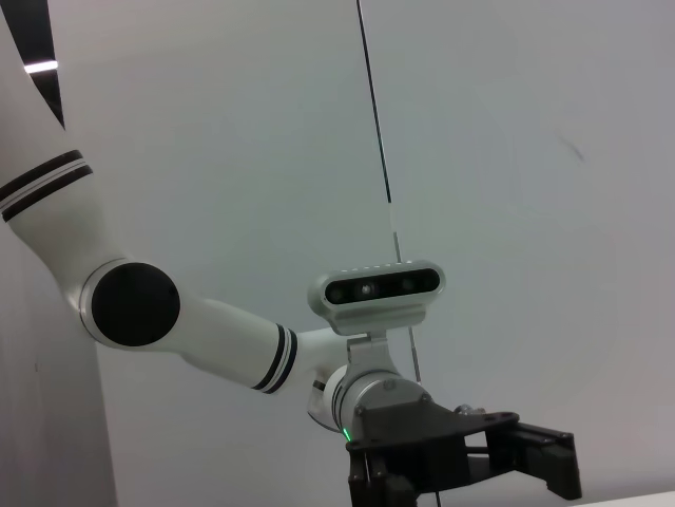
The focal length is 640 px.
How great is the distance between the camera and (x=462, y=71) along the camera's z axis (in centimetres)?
77.0

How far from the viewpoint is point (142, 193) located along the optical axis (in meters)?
0.783

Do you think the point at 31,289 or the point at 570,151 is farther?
the point at 31,289

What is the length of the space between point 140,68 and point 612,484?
0.750m

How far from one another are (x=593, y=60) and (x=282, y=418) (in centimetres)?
56.4

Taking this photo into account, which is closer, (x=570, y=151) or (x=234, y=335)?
(x=234, y=335)

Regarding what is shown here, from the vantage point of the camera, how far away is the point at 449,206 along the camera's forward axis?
0.766 m

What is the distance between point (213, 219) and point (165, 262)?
0.079 m

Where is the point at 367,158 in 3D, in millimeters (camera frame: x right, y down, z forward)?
(28, -117, 772)

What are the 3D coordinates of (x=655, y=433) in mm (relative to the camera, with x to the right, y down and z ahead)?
(361, 206, 748)

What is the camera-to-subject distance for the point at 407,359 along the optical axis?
0.769 meters

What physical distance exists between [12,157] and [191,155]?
36.8cm

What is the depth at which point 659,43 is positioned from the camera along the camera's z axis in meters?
0.758

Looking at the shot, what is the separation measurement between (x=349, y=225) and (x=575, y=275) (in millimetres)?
272

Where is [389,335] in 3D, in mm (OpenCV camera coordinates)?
(55, 97, 773)

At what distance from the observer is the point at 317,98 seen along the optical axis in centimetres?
77.7

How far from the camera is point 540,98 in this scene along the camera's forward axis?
0.763 meters

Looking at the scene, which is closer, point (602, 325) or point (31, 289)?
point (602, 325)

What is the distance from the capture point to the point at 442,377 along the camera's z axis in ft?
2.504

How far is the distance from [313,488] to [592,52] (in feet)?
2.018

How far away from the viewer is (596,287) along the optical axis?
2.477 ft

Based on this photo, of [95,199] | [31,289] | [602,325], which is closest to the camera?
[95,199]

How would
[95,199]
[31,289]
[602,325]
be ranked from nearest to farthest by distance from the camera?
[95,199], [602,325], [31,289]
